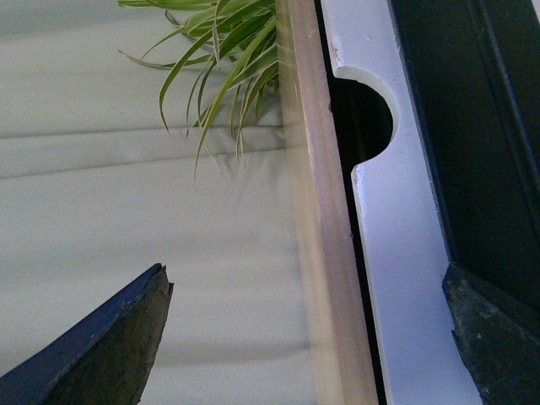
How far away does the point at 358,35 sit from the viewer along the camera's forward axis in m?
0.119

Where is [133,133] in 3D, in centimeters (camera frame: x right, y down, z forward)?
(-16.7, -9.0, 41.1)

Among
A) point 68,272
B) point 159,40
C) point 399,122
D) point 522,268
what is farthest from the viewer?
point 159,40

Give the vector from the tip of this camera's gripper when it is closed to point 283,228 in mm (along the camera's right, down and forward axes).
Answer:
(6, 6, 299)

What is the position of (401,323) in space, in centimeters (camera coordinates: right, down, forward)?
(3.8, 3.3, 9.6)

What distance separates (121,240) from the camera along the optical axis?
396 mm

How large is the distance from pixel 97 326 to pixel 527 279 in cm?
10.8

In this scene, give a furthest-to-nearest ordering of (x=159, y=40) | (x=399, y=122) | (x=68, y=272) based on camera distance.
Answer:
(x=159, y=40) → (x=68, y=272) → (x=399, y=122)

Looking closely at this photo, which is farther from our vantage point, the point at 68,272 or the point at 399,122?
the point at 68,272

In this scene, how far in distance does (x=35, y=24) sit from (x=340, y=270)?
1.988 feet

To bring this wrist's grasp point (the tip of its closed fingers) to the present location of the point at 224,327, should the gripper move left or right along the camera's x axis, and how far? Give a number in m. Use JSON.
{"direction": "left", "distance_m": 0.061}

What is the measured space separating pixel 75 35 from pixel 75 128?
0.171 m

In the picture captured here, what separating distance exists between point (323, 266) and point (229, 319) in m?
0.296

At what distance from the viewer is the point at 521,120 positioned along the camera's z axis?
9.8 cm

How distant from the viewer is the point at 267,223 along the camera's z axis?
401 mm

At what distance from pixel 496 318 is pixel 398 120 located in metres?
0.066

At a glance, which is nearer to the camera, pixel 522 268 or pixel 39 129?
pixel 522 268

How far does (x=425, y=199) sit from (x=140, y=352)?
3.63 inches

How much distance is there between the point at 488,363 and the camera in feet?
0.262

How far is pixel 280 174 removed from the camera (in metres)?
0.411

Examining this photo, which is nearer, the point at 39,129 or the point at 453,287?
the point at 453,287

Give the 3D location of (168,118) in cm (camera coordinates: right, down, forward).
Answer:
(-12.5, -10.9, 41.4)

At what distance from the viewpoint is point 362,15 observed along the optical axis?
0.120 metres

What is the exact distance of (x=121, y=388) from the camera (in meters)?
0.075

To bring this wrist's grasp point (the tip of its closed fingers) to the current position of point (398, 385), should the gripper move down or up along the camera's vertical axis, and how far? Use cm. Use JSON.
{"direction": "down", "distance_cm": 3.1}

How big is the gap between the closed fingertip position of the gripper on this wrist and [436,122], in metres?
0.063

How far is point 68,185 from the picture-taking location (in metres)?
0.403
